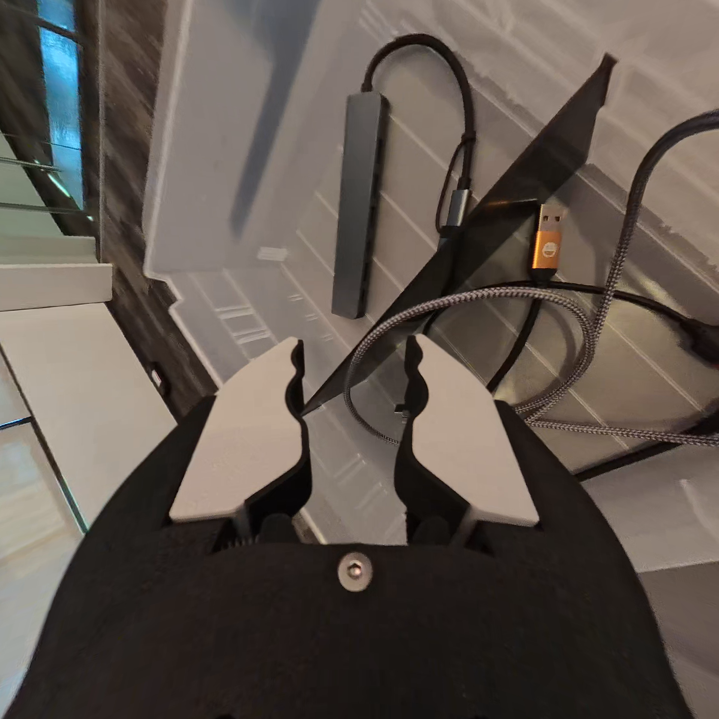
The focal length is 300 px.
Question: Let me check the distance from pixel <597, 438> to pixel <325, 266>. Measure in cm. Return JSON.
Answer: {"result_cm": 21.3}

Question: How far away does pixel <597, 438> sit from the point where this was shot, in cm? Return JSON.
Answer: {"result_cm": 16.5}

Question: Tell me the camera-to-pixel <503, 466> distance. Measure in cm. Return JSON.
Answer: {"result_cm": 7.2}

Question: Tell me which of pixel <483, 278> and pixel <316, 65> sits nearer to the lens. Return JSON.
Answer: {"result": "pixel <483, 278>"}

